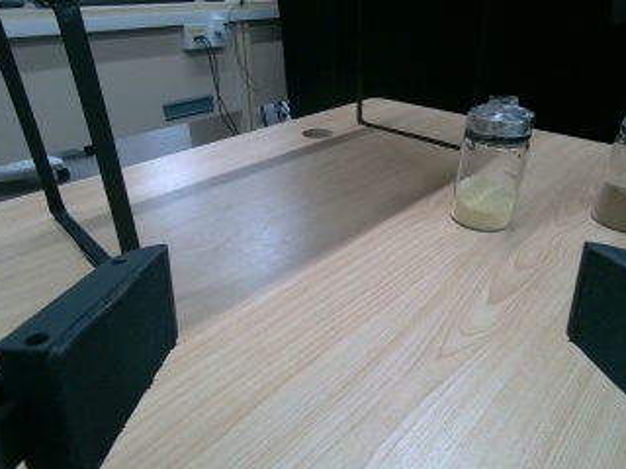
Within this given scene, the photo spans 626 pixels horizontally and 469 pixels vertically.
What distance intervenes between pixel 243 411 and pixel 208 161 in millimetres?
404

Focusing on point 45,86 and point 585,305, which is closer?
point 585,305

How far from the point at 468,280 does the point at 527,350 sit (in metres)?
0.08

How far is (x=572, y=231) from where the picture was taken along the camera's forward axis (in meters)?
0.39

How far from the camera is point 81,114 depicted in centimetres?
146.7

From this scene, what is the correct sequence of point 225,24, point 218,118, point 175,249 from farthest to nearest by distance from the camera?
point 218,118 → point 225,24 → point 175,249

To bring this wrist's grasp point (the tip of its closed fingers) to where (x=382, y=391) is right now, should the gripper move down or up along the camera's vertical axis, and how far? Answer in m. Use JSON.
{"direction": "down", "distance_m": 0.081}

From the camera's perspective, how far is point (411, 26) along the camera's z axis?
1.31 m

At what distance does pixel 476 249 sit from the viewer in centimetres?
36.4

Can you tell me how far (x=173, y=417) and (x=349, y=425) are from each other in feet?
0.31

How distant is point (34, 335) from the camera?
60 millimetres

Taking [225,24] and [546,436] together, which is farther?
[225,24]

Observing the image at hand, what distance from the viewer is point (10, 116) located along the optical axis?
1344 millimetres

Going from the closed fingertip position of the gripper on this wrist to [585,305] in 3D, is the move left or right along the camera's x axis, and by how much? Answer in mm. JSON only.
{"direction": "right", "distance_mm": 46}

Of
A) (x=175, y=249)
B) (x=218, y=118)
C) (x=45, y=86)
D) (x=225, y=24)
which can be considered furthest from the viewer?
(x=218, y=118)

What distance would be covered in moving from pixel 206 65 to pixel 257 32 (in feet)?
0.86

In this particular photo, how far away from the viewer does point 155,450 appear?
0.697 ft

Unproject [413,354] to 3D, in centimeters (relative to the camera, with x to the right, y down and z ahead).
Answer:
(6.2, 7.5, 26.2)

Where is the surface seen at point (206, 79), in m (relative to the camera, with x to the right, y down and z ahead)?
(-0.422, -0.617, 1.699)

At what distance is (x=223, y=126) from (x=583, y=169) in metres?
1.56

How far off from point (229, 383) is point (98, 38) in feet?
4.96

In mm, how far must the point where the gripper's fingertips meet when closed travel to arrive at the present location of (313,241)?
271

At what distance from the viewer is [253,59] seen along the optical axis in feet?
5.86

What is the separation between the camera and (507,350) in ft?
0.86

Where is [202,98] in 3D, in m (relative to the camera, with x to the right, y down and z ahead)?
(-0.445, -0.548, 1.728)

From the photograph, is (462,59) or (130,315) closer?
(130,315)

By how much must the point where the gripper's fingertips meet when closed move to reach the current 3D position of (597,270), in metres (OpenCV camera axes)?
(0.046, 0.000, -0.027)
